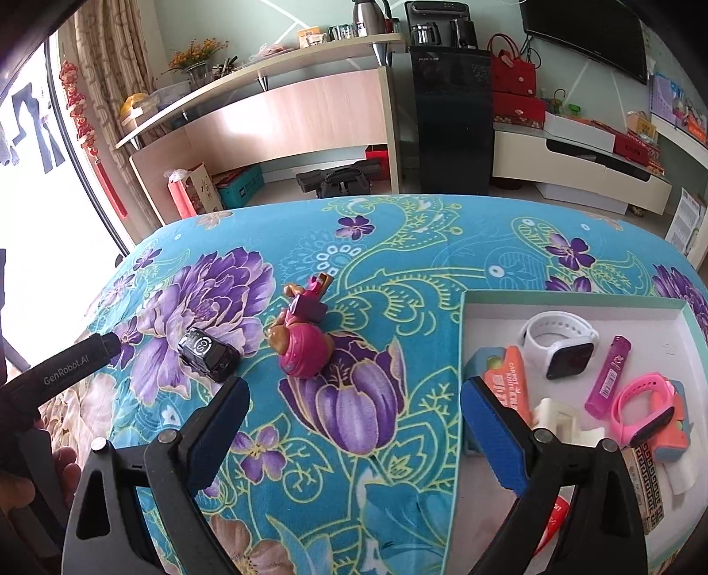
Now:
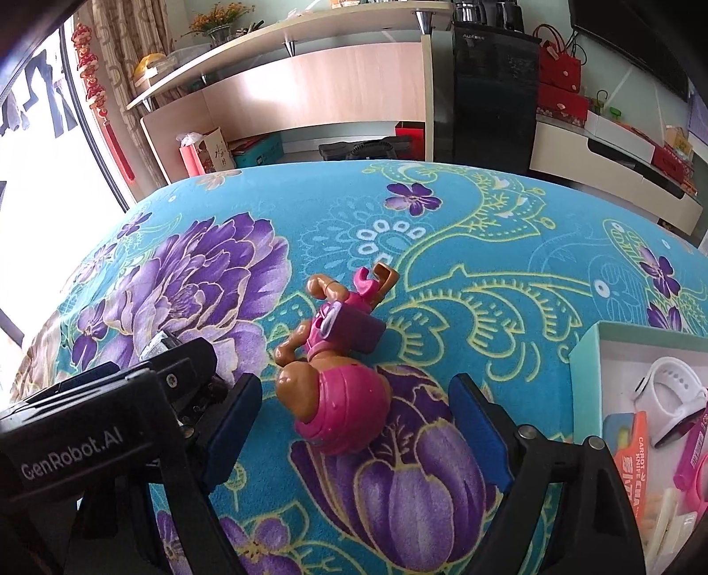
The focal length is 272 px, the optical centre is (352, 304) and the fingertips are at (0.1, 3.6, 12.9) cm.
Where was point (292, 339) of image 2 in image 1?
[277, 321]
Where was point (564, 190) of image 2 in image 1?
[484, 200]
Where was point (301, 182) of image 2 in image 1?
[278, 222]
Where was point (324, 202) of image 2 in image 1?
[295, 235]
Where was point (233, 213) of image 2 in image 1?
[231, 248]
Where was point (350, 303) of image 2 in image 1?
[305, 295]
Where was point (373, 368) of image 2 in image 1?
[324, 332]
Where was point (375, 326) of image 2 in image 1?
[320, 306]
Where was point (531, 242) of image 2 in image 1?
[438, 247]
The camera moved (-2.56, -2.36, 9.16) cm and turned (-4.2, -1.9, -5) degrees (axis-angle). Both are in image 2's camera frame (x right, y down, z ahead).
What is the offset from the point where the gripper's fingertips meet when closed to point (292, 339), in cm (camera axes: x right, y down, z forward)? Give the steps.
In image 1: (277, 321)
Lens distortion: small
With the camera's turn undone = (277, 321) rotated by (4.2, 1.9, 5) degrees = (286, 295)
Shift in y = 295 - 339 = -44 px
Pixels from centre = 295 - 304 = -9 px
Depth = (focal length * move down - pixels from centre * move ahead) / shift = (272 * (-2.36) - (-9) * 9.16) / (-44) = (-641.92 - (-82.44)) / (-44) = -559.48 / (-44) = 12.7 cm
Right of the camera = (x - centre x) * depth / focal length = (292 - 352) * 12.7 / 272 = -2.8 cm
Down from the camera = (y - centre y) * depth / focal length = (339 - 304) * 12.7 / 272 = 1.6 cm
Offset = (right, down, depth) - fingertips = (-2.8, 1.6, 12.7) - (0.1, 3.6, 12.9) = (-2.9, -2.0, -0.2) cm
Between the fingers? no
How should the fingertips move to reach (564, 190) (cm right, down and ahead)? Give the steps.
In image 1: (484, 200)
Lens distortion: too large to triangulate
Estimated depth ≈ 19.0 cm
Right of the camera ≈ 20.9 cm
Down from the camera ≈ -11.3 cm
Offset = (right, down, depth) - fingertips = (20.9, -11.3, 19.0) - (0.1, 3.6, 12.9) = (20.8, -14.9, 6.1) cm
Between the fingers? no
